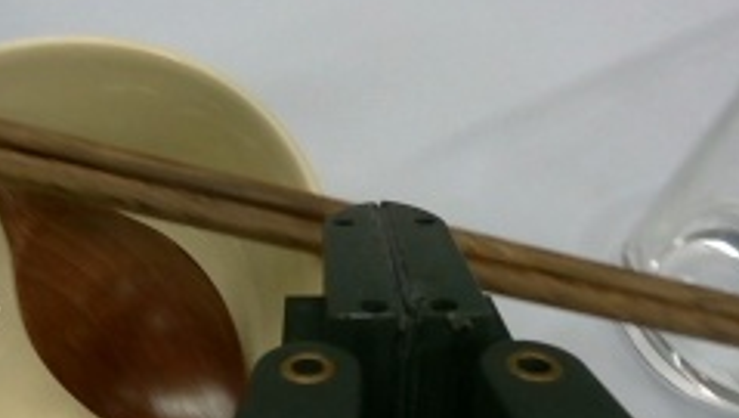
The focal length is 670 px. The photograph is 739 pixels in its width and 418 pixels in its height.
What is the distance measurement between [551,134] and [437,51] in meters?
0.052

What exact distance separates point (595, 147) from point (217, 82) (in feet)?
0.457

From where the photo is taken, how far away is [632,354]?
0.648ft

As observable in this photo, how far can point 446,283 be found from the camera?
0.282 feet

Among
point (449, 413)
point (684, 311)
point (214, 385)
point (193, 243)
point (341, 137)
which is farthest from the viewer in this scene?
point (341, 137)

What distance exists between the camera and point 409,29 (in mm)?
254

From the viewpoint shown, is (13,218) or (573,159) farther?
(573,159)

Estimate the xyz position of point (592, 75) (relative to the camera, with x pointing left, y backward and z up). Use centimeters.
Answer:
(-8.0, -24.9, 4.8)

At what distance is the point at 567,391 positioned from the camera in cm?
6.8

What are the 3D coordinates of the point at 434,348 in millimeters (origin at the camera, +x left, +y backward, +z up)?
(-7, -78, -16)

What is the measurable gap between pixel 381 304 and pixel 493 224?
0.457 ft

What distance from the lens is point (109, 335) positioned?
15.0 cm

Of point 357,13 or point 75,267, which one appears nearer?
point 75,267

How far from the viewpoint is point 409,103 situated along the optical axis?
0.237m

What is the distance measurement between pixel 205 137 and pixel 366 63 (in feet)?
0.328

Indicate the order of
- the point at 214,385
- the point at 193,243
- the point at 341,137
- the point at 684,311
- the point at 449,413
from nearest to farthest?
1. the point at 449,413
2. the point at 684,311
3. the point at 214,385
4. the point at 193,243
5. the point at 341,137

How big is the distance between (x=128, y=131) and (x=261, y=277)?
0.050 metres

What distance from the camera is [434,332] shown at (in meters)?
0.078

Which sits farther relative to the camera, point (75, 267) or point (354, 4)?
point (354, 4)

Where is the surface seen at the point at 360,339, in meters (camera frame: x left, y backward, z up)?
(0.001, -0.078, -0.015)

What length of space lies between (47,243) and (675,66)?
0.727ft

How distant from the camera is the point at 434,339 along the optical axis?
0.255 ft

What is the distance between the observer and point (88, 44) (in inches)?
5.94
